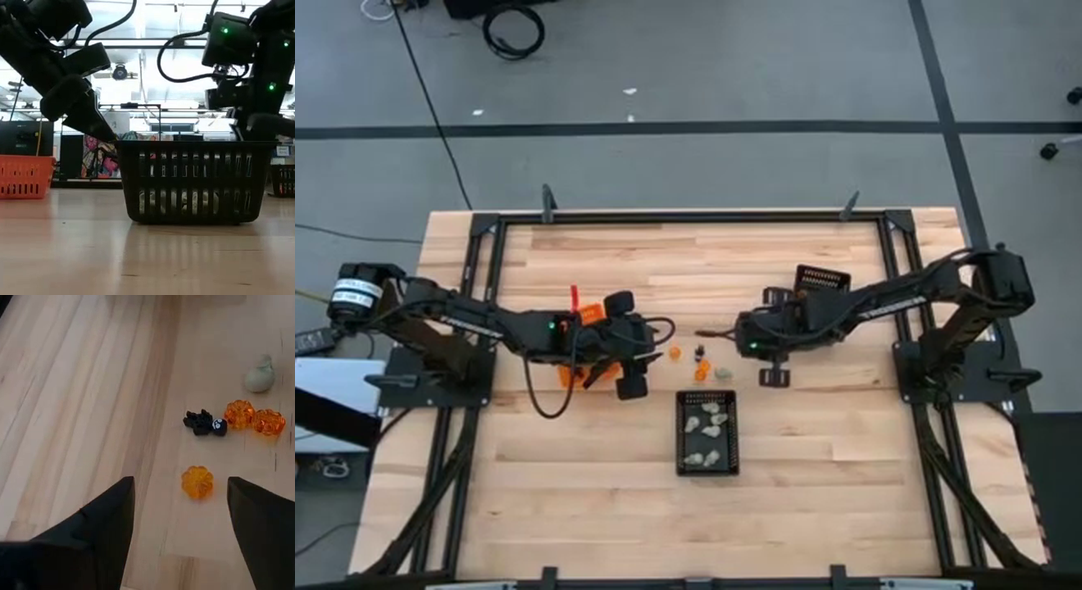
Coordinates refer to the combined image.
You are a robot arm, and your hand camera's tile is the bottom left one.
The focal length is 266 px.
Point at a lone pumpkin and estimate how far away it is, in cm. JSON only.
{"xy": [197, 482], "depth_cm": 18.6}
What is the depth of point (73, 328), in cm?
32.3
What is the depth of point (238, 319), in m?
0.259
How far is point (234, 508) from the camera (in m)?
0.098
